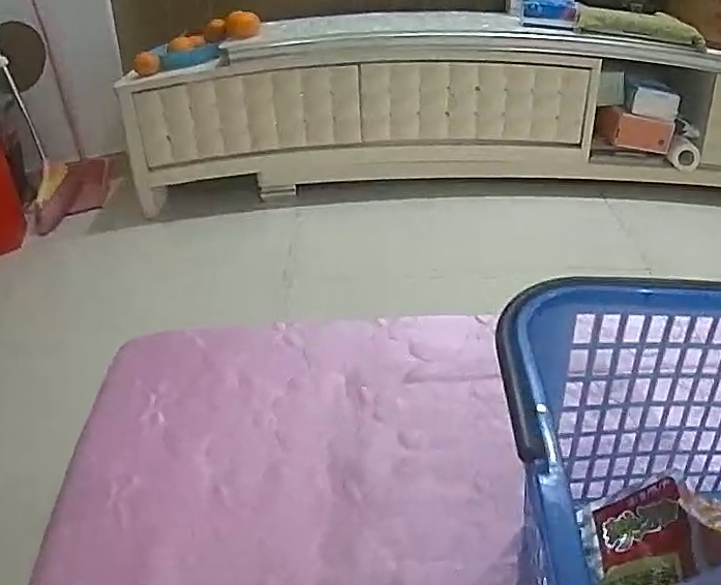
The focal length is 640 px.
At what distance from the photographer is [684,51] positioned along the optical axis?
4.361 ft

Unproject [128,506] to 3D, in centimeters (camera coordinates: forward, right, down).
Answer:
(32.4, -13.3, 11.3)

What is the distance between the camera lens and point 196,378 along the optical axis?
0.41 metres

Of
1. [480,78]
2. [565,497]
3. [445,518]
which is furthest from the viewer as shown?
[480,78]

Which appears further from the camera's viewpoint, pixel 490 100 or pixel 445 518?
pixel 490 100

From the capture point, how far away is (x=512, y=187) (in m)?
1.57

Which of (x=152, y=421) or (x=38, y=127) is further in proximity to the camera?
(x=38, y=127)

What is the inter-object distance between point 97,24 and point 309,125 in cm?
75.3

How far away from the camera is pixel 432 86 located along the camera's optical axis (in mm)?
1423

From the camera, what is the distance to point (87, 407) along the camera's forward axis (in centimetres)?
104.6

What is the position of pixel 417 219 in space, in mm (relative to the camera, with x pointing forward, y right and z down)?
(1452, 127, -169)

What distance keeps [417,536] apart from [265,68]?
1.30 meters

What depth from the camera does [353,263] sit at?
1.32m

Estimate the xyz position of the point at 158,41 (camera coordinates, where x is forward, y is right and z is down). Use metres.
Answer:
(1.696, -0.588, -0.759)

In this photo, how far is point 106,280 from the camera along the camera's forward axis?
137.9 cm

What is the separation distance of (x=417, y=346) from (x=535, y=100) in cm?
119.7

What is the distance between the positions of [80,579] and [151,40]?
1.73m

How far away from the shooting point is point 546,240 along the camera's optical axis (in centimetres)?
135.8

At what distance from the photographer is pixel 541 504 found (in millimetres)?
165

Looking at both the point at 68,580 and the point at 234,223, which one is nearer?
the point at 68,580

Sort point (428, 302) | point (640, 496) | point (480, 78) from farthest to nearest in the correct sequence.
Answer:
point (480, 78), point (428, 302), point (640, 496)

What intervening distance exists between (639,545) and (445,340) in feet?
0.65

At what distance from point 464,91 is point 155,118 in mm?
724
